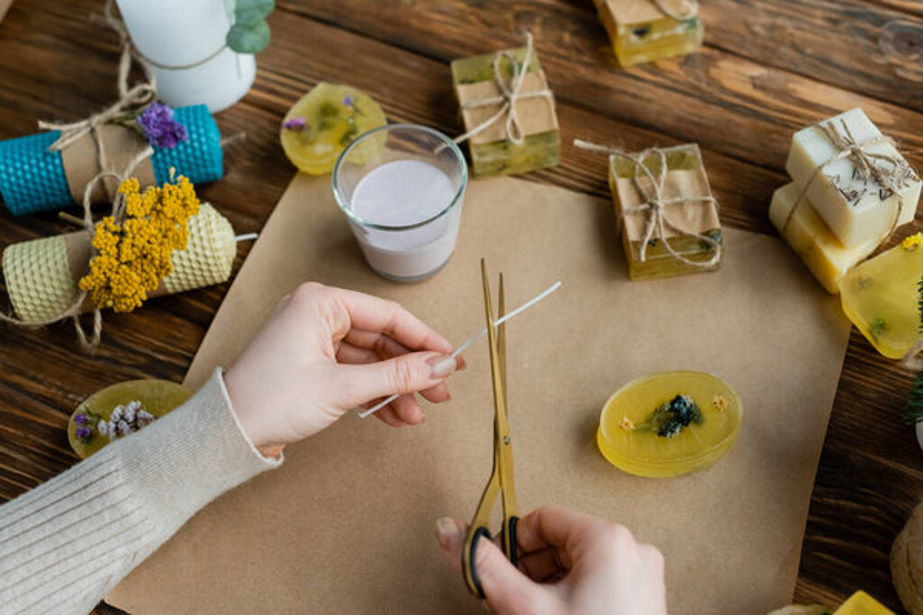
Depth estimate for the glass cup, please.
A) 160 cm
B) 79 cm
C) 39 cm
-> B
Need depth of the twine bow located at column 657, row 203 from the camera.
A) 16 cm
B) 46 cm
C) 27 cm
D) 79 cm
-> D
From the camera, how far is the yellow oval soap disc located at column 663, row 451?
A) 74 cm
B) 35 cm
C) 17 cm
-> A
The wrapped soap in paper located at column 506, row 113 and the gold scissors: which one is nearer to the camera?
A) the wrapped soap in paper
B) the gold scissors
-> B
Relative to the knit cuff located at column 193, row 455, how far back does the surface at column 791, row 100 sit?
A) 8 cm
B) 14 cm
C) 3 cm
D) 5 cm
-> B
